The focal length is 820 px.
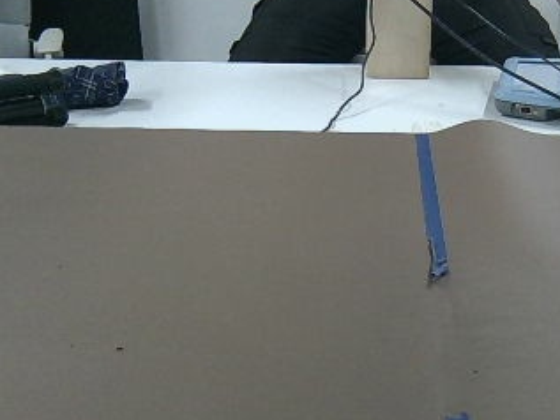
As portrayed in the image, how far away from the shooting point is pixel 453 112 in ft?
3.473

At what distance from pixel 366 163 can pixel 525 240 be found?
0.515 ft

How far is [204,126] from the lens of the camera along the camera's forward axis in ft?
3.361

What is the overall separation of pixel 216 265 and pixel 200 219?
64mm

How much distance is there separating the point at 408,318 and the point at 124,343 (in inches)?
5.11

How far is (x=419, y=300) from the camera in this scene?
1.296ft

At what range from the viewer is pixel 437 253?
0.441 m

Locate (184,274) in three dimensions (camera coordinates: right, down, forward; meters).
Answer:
(-0.049, 0.034, 0.430)

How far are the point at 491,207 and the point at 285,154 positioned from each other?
0.166m

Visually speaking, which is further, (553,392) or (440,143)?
(440,143)

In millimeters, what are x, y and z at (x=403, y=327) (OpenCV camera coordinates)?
(57, 54, 371)

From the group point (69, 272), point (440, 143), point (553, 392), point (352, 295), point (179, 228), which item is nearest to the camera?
point (553, 392)

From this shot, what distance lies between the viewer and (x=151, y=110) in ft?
3.585

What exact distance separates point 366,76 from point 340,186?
0.723 m

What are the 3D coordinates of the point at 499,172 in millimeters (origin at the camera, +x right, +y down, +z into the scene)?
(149, -26, 553)

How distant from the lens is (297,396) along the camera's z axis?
0.326 meters

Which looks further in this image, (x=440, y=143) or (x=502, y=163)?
(x=440, y=143)

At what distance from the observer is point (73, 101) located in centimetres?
107.4

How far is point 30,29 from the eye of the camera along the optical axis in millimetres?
2374

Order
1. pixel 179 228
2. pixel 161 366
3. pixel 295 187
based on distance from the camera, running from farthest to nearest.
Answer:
pixel 295 187 > pixel 179 228 > pixel 161 366

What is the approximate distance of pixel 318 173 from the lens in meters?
0.560

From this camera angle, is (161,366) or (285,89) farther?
(285,89)

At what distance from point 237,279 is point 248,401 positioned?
0.105 meters
